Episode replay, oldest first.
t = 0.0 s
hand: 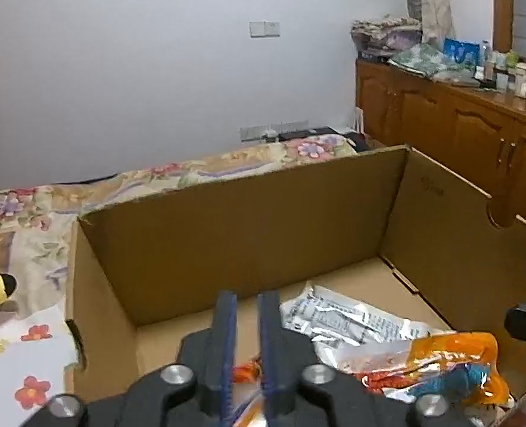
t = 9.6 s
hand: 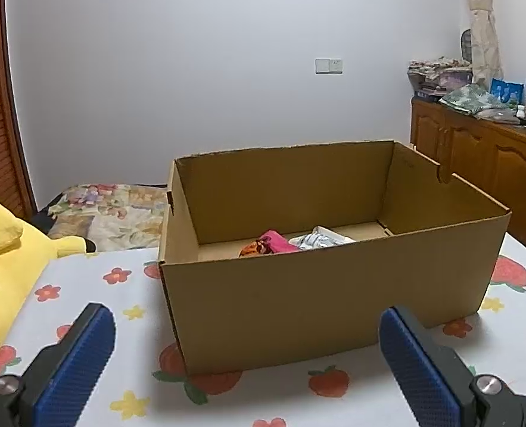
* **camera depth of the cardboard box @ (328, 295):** 0.9 feet
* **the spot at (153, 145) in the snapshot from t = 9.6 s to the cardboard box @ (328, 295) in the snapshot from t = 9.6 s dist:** 6.6 feet
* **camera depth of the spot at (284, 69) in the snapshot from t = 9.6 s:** 6.6 feet
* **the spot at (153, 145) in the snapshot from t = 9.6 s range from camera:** 6.8 feet
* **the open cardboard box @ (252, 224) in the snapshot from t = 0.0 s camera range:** 1.0 feet
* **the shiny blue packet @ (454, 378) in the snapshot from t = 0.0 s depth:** 0.7 feet
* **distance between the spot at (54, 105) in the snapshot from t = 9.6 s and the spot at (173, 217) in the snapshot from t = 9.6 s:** 6.7 feet
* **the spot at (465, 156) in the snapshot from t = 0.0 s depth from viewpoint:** 4.7 feet
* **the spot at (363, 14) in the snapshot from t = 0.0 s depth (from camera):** 6.3 feet
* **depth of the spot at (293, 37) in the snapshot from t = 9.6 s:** 6.3 feet
